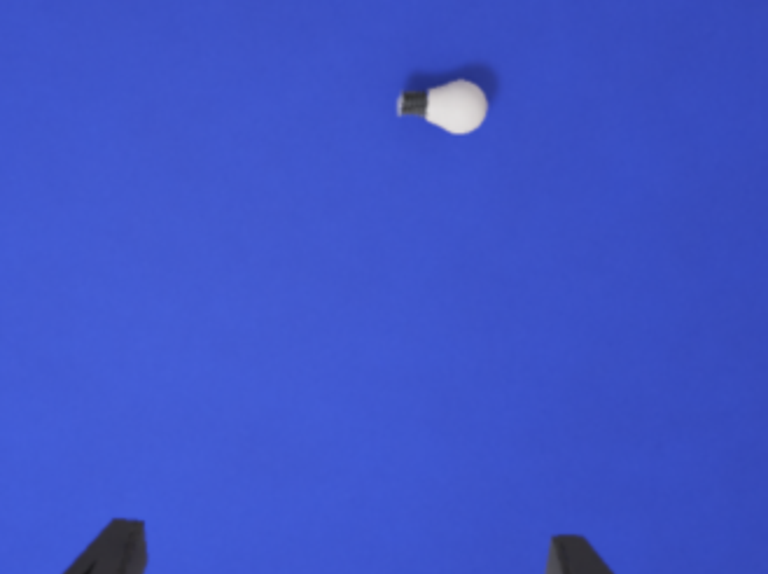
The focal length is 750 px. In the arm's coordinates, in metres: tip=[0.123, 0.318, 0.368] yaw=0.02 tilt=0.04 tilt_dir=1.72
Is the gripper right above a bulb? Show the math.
Bulb: pixel (447, 106)
Where the gripper would land: (361, 130)
Error right in the image ≈ 0.039 m
Error up in the image ≈ 0.018 m
Image right, in the arm's axes = (cos(yaw), sin(yaw)) = (cos(0.02), sin(0.02)) = (1.000, 0.020)
Image up, in the arm's axes = (-sin(yaw), cos(yaw)) = (-0.020, 1.000)
Move = error right × image right + error up × image up = 0.039 × (1.000, 0.020) + 0.018 × (-0.020, 1.000) = (0.039, 0.019) m
New position = tip + move = (0.123, 0.318) + (0.039, 0.019) = (0.162, 0.337) m
Length of the move = √(0.039² + 0.019²) = 0.043 m
Lined up (within 0.02 m)? 0.043 ≥ 0.02, so no
